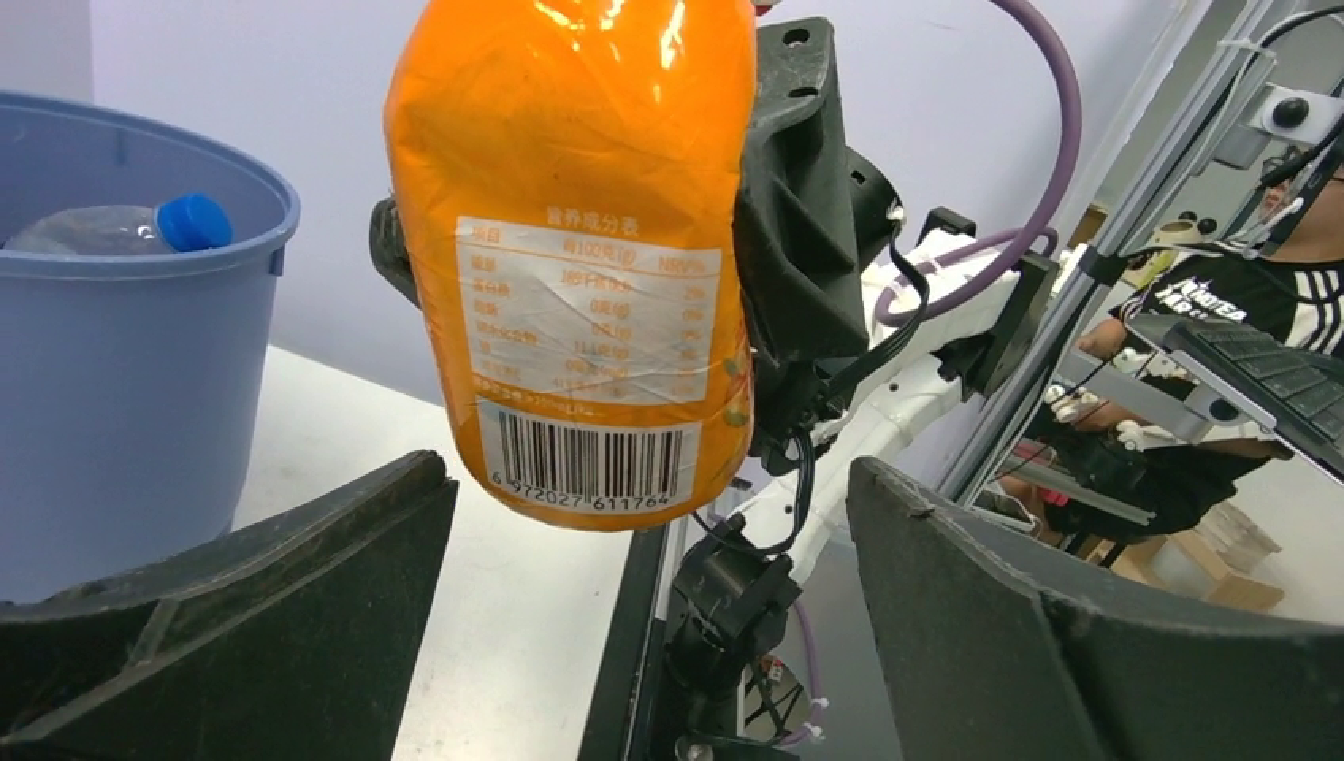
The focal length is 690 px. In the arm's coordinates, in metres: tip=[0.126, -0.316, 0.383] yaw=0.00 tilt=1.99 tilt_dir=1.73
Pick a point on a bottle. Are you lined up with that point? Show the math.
Bottle: pixel (95, 230)
Going straight down, the gripper lands at: (644, 466)
Error right in the picture: about -0.273 m
Error up in the picture: about 0.215 m
Picture right, in the arm's axes = (cos(yaw), sin(yaw)) = (cos(0.00), sin(0.00)) = (1.000, 0.000)
Picture up, in the arm's axes = (-sin(yaw), cos(yaw)) = (0.000, 1.000)
Move = error right * picture right + error up * picture up = -0.273 * (1.000, 0.000) + 0.215 * (0.000, 1.000) = (-0.273, 0.215) m
Goal = tip + move = (0.126, -0.316) + (-0.273, 0.215) = (-0.147, -0.101) m
Distance to move = sqrt((-0.273)^2 + 0.215^2) = 0.347 m
Lined up (within 0.02 m)? 0.347 >= 0.02, so no
